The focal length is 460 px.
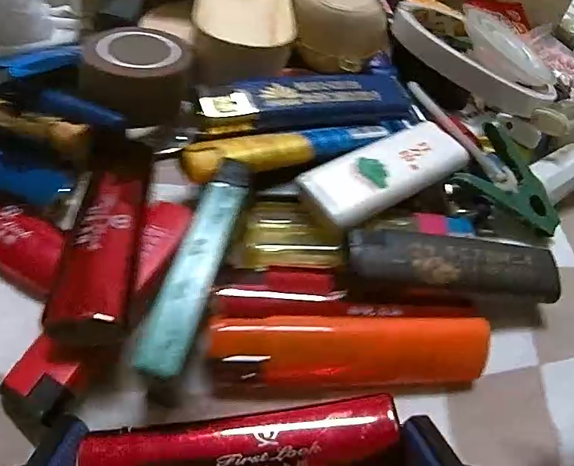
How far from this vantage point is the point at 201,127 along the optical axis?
149mm

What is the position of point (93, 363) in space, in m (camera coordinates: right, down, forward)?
(-0.050, 0.033, 0.108)

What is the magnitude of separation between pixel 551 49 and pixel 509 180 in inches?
7.28

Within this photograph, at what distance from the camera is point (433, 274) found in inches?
5.08

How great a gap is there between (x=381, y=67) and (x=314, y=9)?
42 millimetres

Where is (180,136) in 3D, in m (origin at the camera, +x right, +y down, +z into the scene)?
(-0.040, -0.037, 0.169)

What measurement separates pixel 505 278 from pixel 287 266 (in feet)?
0.229

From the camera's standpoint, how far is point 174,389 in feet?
0.373

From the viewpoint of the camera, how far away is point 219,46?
157 mm

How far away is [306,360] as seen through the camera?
0.114 metres

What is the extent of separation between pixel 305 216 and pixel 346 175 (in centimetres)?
1.9

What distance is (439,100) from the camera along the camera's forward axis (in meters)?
0.199

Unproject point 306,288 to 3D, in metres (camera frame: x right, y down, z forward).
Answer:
(0.006, 0.016, 0.131)

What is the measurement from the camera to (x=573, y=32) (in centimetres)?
29.1

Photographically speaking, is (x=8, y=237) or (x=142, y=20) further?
(x=142, y=20)

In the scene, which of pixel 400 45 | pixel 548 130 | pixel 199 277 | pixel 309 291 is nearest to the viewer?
pixel 199 277

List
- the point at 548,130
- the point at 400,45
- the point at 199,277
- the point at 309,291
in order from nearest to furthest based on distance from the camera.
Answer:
the point at 199,277 < the point at 309,291 < the point at 548,130 < the point at 400,45

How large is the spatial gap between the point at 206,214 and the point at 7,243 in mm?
63

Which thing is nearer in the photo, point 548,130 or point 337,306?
point 337,306

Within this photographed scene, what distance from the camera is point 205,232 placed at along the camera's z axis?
11.5cm

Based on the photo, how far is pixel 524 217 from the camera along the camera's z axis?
0.164m

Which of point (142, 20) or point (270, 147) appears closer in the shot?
point (270, 147)

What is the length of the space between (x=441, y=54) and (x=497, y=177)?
0.189ft
